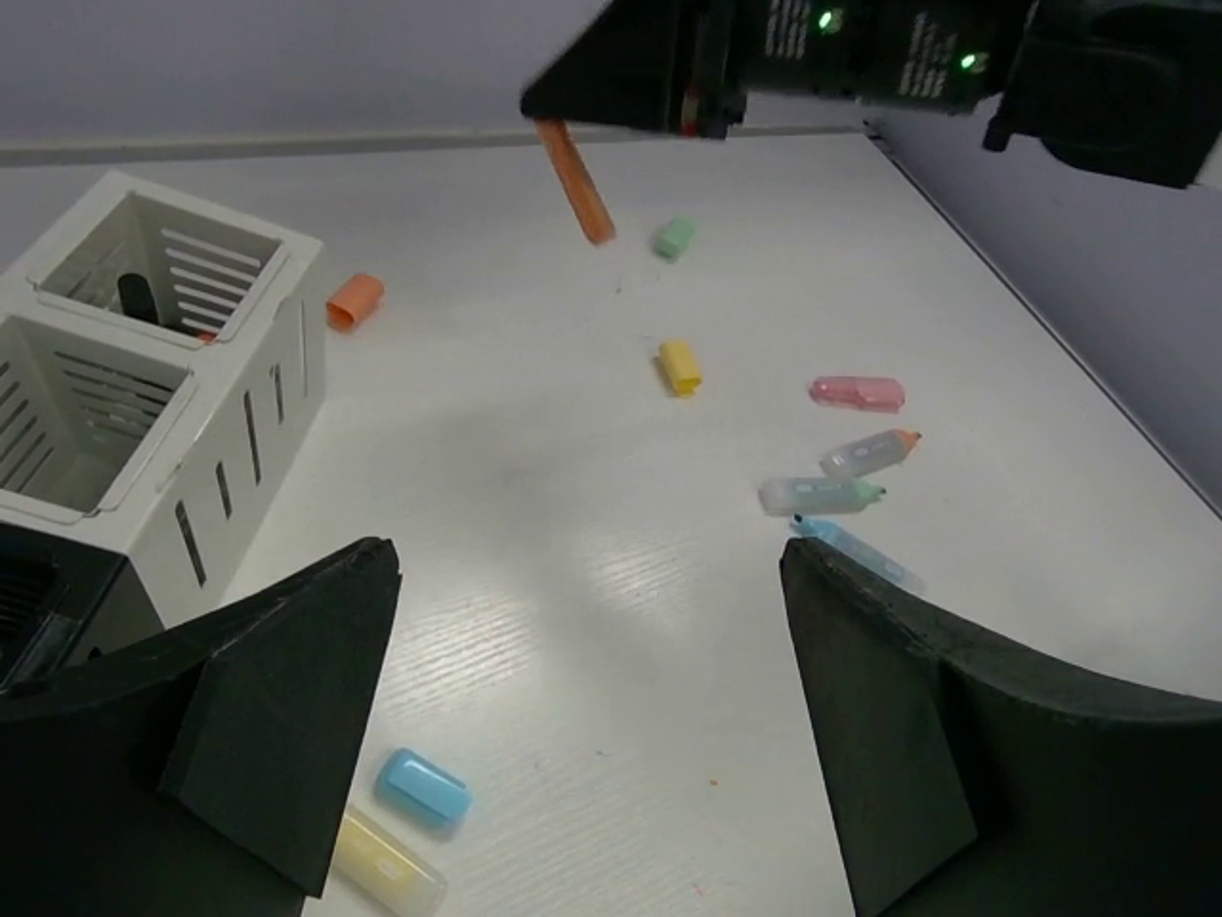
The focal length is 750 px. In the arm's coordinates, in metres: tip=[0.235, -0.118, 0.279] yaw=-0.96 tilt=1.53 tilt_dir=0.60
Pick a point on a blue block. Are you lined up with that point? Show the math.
Blue block: pixel (422, 786)
Going straight down, the gripper lands at: (454, 821)
Gap right in the picture ≈ -0.017 m
Gap up in the picture ≈ 0.014 m
Picture right, in the arm's axes = (cos(yaw), sin(yaw)) = (cos(-0.96), sin(-0.96)) = (0.574, -0.819)
Picture up, in the arm's axes = (-sin(yaw), cos(yaw)) = (0.819, 0.574)
Move = gap right × picture right + gap up × picture up = -0.017 × (0.574, -0.819) + 0.014 × (0.819, 0.574) = (0.002, 0.022) m
Goal = tip + move = (0.235, -0.118) + (0.002, 0.022) = (0.237, -0.096) m
Length of the move = √(0.002² + 0.022²) = 0.022 m
Lined up (within 0.02 m)? 0.022 ≥ 0.02, so no
